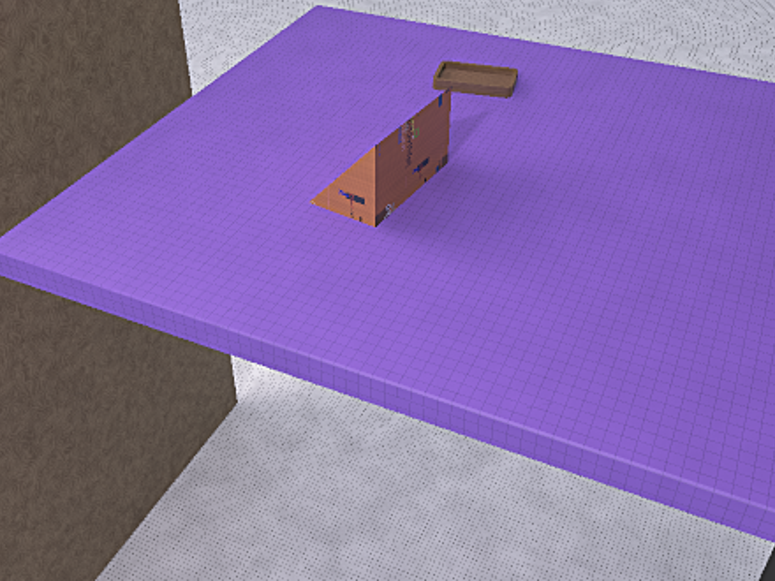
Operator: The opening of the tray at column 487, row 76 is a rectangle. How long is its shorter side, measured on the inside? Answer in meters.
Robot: 0.043 m
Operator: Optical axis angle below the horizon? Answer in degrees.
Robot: 39°
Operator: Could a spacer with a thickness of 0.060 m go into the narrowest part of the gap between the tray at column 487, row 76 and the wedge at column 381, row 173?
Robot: yes
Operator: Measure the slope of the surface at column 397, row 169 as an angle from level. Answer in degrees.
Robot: 90°
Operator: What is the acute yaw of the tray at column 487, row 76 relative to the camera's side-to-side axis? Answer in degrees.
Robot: 15°
